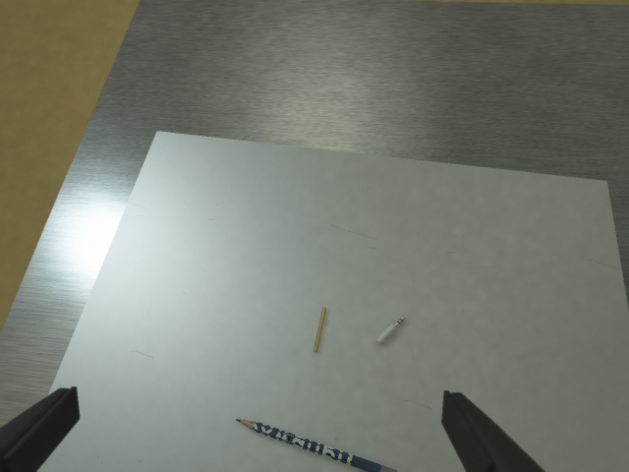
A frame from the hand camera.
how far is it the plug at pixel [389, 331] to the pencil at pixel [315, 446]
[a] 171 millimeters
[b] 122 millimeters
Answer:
[b] 122 millimeters
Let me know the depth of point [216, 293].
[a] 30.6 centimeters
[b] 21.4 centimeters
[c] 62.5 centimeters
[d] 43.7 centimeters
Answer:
[d] 43.7 centimeters
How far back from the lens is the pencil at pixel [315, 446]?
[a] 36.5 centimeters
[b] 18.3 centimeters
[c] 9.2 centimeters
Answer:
[a] 36.5 centimeters
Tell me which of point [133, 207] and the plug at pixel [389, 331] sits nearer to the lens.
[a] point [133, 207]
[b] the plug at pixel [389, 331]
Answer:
[b] the plug at pixel [389, 331]
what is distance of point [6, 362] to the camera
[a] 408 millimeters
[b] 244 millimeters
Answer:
[a] 408 millimeters
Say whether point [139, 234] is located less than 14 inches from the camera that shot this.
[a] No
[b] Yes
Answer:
[a] No
